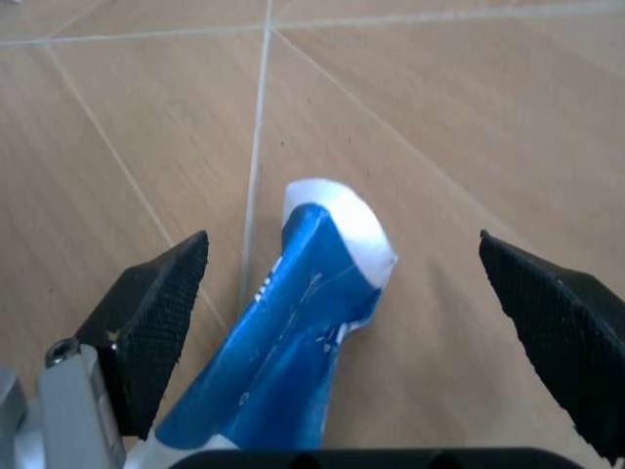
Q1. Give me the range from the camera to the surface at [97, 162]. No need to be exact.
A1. I'd say 22 centimetres.

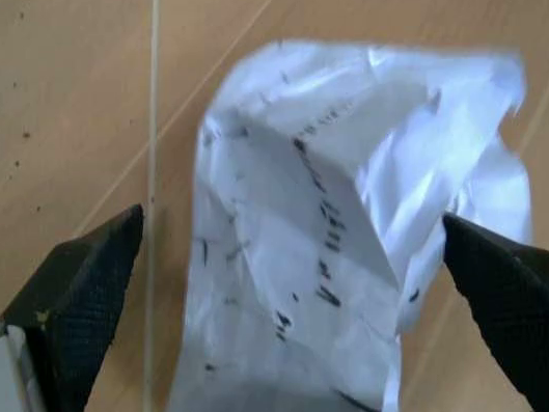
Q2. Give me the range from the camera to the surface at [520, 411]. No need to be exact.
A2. I'd say 13 centimetres.

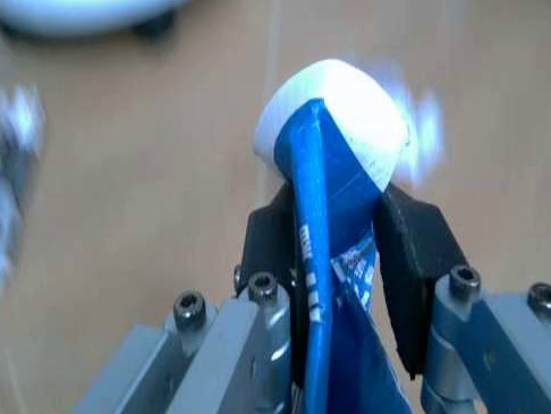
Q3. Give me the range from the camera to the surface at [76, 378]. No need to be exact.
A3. I'd say 29 centimetres.

